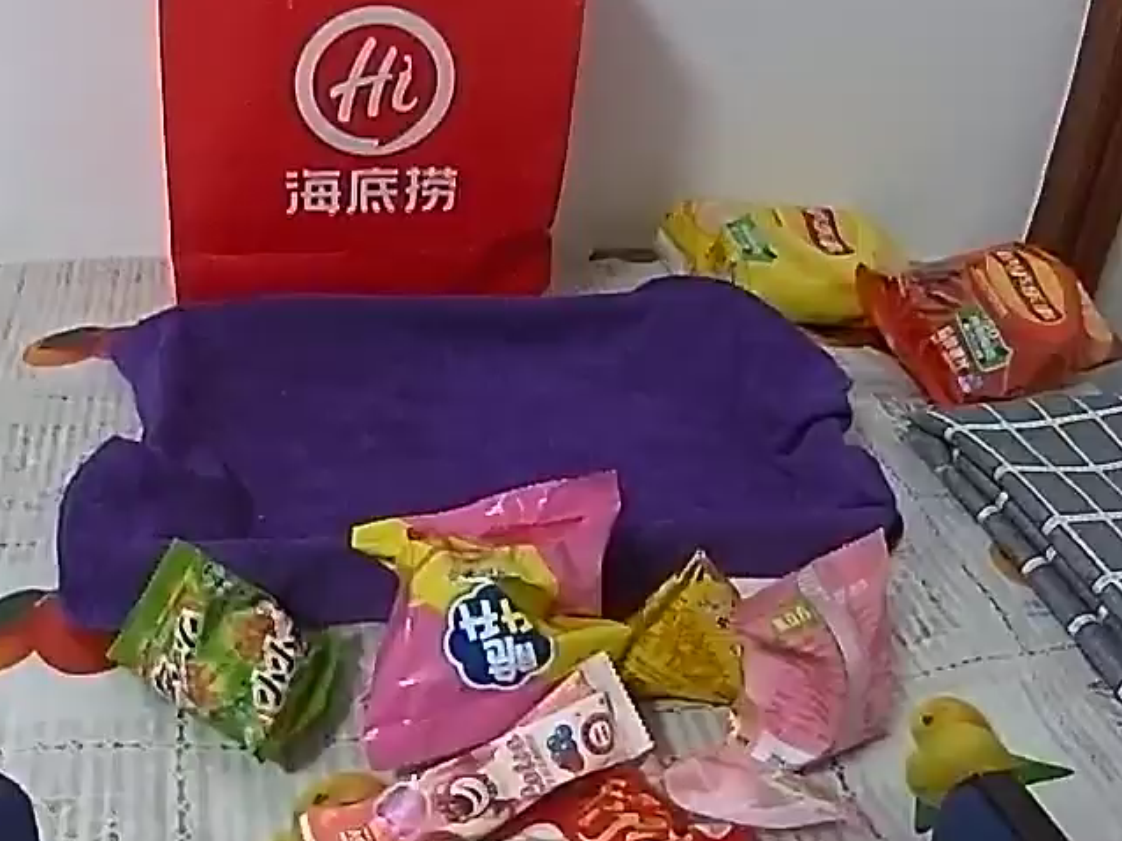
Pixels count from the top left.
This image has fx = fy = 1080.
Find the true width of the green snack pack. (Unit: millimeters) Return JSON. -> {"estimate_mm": 49}
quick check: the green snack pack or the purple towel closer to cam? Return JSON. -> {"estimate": "green snack pack"}
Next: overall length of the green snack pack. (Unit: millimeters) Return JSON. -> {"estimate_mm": 81}
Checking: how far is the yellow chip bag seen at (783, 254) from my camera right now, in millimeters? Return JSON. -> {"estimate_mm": 675}
